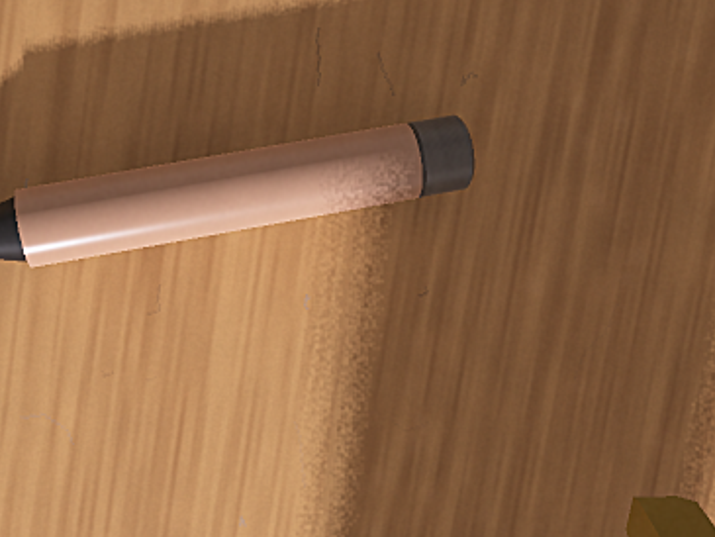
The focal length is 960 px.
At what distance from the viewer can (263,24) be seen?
22.6 centimetres

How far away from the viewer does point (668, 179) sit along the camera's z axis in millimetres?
253

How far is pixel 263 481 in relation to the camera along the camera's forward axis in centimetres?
23.7

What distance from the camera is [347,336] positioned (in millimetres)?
238

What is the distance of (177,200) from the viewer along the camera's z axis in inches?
8.20

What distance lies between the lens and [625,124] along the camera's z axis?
0.249 metres

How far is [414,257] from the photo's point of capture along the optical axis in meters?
0.240

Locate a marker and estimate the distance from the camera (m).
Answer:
(214, 195), 0.210 m
